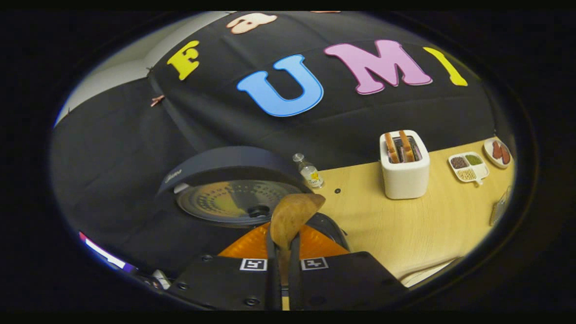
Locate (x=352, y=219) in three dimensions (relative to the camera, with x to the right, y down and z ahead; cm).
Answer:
(20.1, 19.4, 38.4)

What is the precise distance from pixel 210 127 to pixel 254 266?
2.565 feet

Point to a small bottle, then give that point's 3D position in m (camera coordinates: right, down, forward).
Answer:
[309, 172], at (0.083, 0.043, 0.564)

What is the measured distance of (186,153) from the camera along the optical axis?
72.2 centimetres

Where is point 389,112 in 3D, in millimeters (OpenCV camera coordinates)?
(399, -228, 432)

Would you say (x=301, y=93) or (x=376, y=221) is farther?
(x=301, y=93)

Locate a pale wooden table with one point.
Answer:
(407, 229)

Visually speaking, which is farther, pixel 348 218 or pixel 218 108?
pixel 218 108

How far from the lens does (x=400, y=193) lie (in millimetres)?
307

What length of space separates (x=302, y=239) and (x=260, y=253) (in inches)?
1.46

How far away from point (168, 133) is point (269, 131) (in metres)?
0.602

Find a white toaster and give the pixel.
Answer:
(403,171)

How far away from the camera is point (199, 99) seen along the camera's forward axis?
1.962 ft

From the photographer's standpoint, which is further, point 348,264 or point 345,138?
point 345,138

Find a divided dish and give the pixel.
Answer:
(468,165)

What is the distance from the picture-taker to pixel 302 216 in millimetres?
112

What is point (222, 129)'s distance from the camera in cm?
67.7

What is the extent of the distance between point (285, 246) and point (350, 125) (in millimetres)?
570

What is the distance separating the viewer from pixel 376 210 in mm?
361

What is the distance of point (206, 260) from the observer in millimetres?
57

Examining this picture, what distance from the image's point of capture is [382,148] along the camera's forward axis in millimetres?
358
